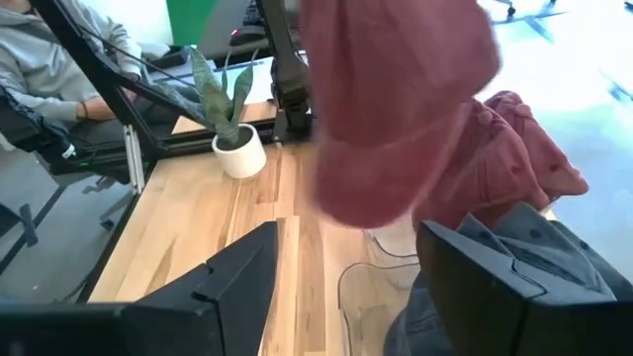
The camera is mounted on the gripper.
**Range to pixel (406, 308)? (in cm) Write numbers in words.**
Thirty-five centimetres

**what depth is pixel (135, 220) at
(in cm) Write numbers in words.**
Sixty-seven centimetres

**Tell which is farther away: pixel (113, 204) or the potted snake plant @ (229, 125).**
Pixel (113, 204)

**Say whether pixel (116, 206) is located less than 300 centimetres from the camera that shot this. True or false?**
True

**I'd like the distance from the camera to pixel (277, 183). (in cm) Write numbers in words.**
Sixty-seven centimetres

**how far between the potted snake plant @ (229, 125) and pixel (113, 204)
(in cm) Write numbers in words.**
Two hundred centimetres

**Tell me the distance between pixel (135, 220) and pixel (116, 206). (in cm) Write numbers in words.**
One hundred seventy-nine centimetres

